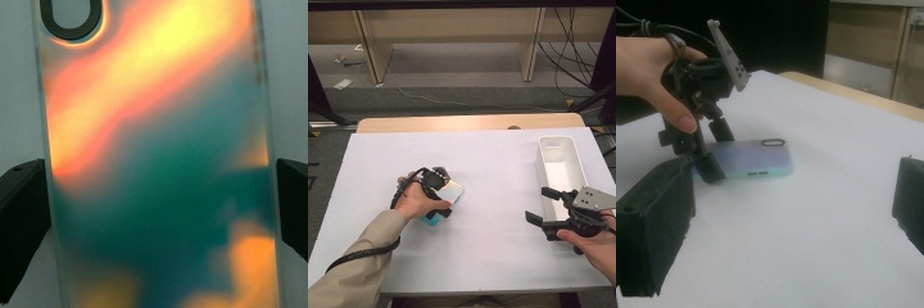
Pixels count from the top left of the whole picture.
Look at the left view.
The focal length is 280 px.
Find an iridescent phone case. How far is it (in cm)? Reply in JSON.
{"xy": [154, 159], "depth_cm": 8.7}
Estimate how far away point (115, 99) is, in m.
0.087
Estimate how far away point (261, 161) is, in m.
0.085
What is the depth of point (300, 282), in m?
0.091
